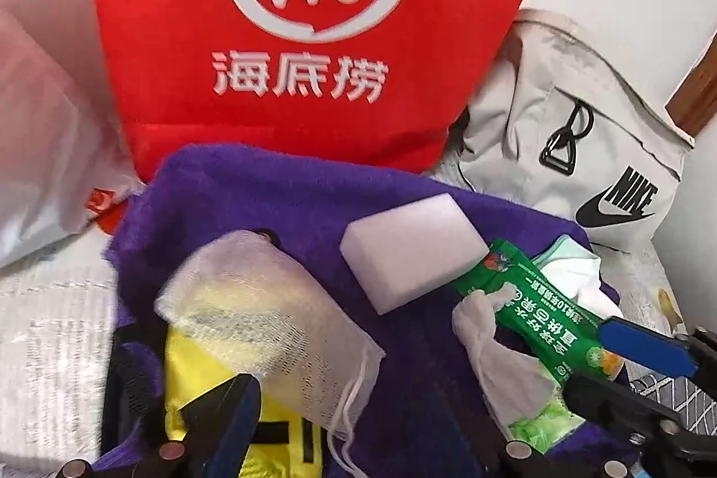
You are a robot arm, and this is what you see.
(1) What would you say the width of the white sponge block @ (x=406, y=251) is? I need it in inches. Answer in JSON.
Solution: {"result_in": 2.1}
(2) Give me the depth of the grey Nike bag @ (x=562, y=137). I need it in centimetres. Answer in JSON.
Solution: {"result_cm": 22.0}
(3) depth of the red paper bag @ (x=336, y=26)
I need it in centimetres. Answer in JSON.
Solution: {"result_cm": 14.1}
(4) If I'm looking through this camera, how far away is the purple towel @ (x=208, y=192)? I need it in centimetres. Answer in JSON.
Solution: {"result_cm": 20.3}
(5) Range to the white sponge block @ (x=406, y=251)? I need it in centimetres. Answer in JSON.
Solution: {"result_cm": 19.6}
